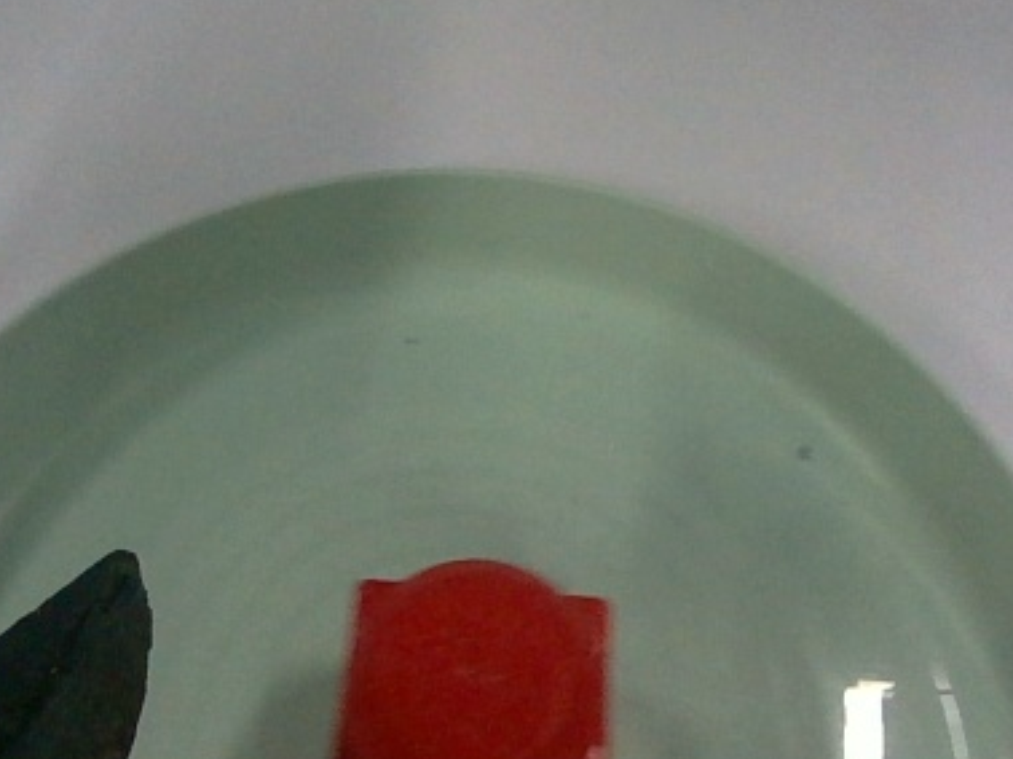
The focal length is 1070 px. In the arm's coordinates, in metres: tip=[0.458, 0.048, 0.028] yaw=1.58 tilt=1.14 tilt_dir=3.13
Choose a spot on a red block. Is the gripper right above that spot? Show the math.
Red block: at (467, 725)
Spot straight below the gripper: (588, 602)
Offset right in the picture ≈ -0.012 m
Offset up in the picture ≈ -0.013 m
Picture right, in the arm's axes = (cos(yaw), sin(yaw)) = (cos(1.58), sin(1.58)) = (-0.009, 1.000)
Picture up, in the arm's axes = (-sin(yaw), cos(yaw)) = (-1.000, -0.009)
Move = offset right × picture right + offset up × picture up = -0.012 × (-0.009, 1.000) + (-0.013) × (-1.000, -0.009) = (0.013, -0.012) m
Target = tip + move = (0.458, 0.048) + (0.013, -0.012) = (0.471, 0.036) m
Length of the move = √(0.013² + (-0.012)²) = 0.018 m
Lined up (within 0.02 m)? 0.018 < 0.02, so yes
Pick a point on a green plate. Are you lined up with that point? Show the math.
Green plate: at (159, 433)
Spot straight below the gripper: (588, 602)
Offset right in the picture ≈ -0.063 m
Offset up in the picture ≈ 0.046 m
Picture right, in the arm's axes = (cos(yaw), sin(yaw)) = (cos(1.58), sin(1.58)) = (-0.009, 1.000)
Picture up, in the arm's axes = (-sin(yaw), cos(yaw)) = (-1.000, -0.009)
Move = offset right × picture right + offset up × picture up = -0.063 × (-0.009, 1.000) + 0.046 × (-1.000, -0.009) = (-0.045, -0.063) m
Target = tip + move = (0.458, 0.048) + (-0.045, -0.063) = (0.413, -0.015) m
Length of the move = √((-0.045)² + (-0.063)²) = 0.077 m
Lined up (within 0.02 m)? 0.077 ≥ 0.02, so no
